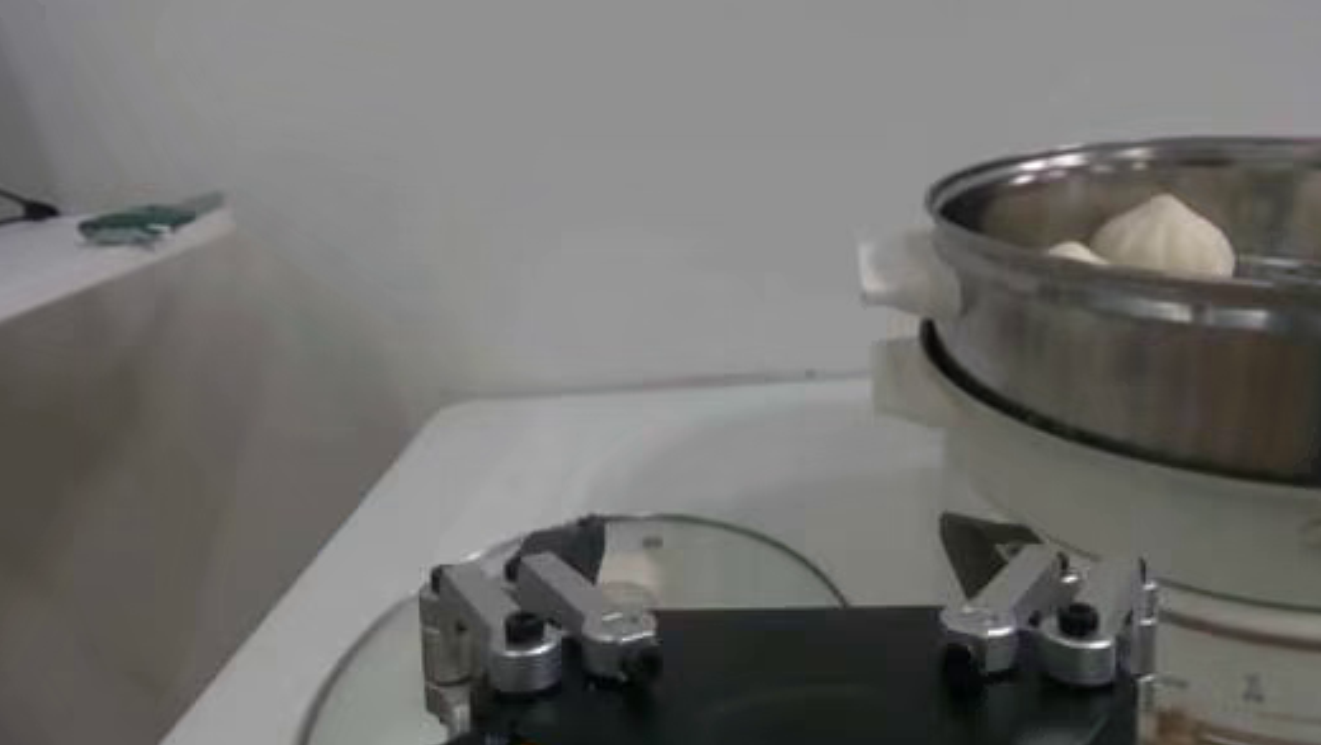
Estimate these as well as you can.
Any idea how wide the cream-white handle at (908, 278) is?

1.7 inches.

